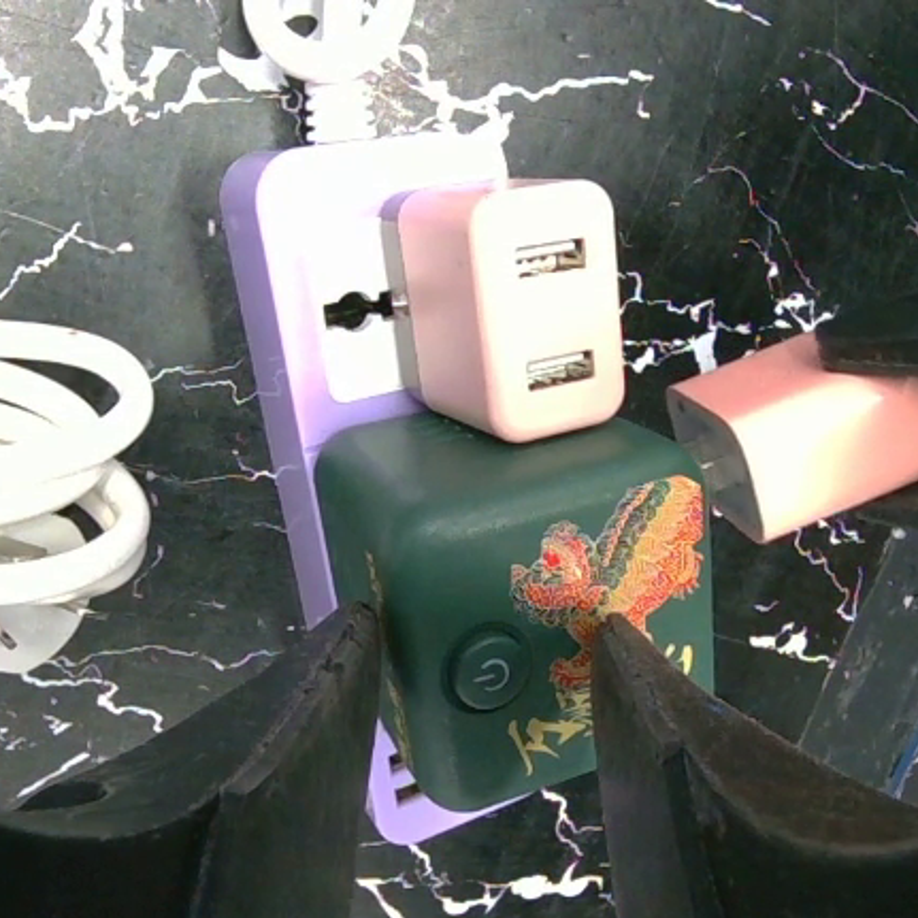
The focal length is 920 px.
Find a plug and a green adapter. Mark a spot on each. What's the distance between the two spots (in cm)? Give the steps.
Plug: pixel (505, 288), depth ≈ 14.2 cm
Green adapter: pixel (499, 542), depth ≈ 13.8 cm
Offset in the image plane ≈ 3.9 cm
Depth offset = 14.2 − 13.8 = 0.4 cm
Straight-line distance = √(offset in the image plane² + depth offset²) = √(3.9² + 0.4²) = 3.9 cm
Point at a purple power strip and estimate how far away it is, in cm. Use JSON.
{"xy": [305, 197], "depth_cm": 16.4}
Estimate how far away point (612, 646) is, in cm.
12.4
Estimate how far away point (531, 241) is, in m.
0.14
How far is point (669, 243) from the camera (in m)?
0.24
